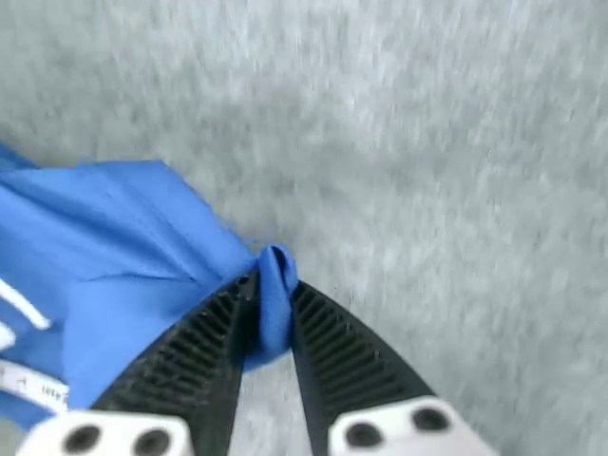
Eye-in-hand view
The camera is separated from the spot at (346, 371) by 4 in.
From the lens, the spot at (271, 189) is about 8 in away.
Between the spot at (454, 21) and the spot at (126, 237), the distance is 6 in.
The z-distance from the camera to the spot at (126, 237) is 6 in.
Between the spot at (142, 260) and the spot at (478, 200), the one closer to the camera is the spot at (142, 260).
The depth of the spot at (544, 415) is 9 in.
From where the picture was taken, the spot at (454, 21) is about 7 in away.
